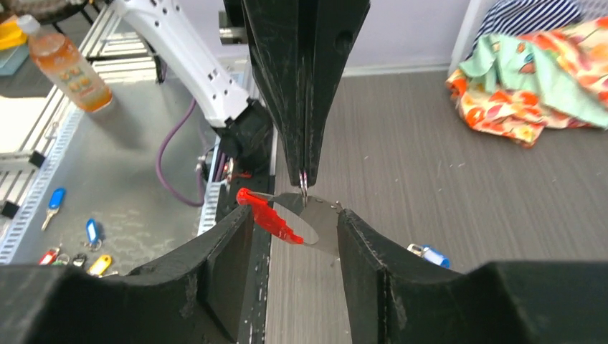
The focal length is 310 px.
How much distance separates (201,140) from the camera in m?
0.638

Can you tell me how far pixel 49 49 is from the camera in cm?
58.8

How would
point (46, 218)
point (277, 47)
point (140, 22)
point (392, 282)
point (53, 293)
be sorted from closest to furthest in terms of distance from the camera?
point (53, 293) → point (392, 282) → point (277, 47) → point (140, 22) → point (46, 218)

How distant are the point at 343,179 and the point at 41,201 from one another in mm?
586

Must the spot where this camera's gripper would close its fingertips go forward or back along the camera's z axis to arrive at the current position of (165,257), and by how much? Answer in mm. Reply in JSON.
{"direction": "back", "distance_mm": 62}

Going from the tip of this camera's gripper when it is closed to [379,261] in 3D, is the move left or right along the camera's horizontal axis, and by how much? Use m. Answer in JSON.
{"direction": "right", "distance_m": 0.024}

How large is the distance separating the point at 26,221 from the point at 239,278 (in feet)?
2.222

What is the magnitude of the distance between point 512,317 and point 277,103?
127 millimetres

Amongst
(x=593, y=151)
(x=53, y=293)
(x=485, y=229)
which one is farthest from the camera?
(x=593, y=151)

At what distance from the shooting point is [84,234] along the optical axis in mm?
551

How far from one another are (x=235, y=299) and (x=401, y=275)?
0.216 ft

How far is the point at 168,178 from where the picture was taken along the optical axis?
59.8 cm

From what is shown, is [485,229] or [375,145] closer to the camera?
[485,229]

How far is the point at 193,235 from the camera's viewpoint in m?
0.530

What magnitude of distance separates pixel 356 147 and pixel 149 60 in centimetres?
58.5

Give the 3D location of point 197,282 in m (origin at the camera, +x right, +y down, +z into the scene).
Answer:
(-0.024, 0.024, 0.071)

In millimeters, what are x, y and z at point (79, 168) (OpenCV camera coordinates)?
(-454, -16, 633)

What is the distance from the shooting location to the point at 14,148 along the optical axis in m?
0.682

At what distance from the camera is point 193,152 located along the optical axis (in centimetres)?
62.5

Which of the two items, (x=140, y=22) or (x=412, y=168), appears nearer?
(x=140, y=22)

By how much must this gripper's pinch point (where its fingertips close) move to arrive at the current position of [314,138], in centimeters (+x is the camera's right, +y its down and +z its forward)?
(1.0, -3.7, 0.6)

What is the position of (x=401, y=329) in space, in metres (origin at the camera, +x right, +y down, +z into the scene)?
(0.020, 0.031, 0.062)

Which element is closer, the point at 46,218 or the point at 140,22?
the point at 140,22

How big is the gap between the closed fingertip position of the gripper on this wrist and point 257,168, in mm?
426

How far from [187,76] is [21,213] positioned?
0.470 metres

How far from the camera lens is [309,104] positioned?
146 millimetres

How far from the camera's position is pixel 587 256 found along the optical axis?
449mm
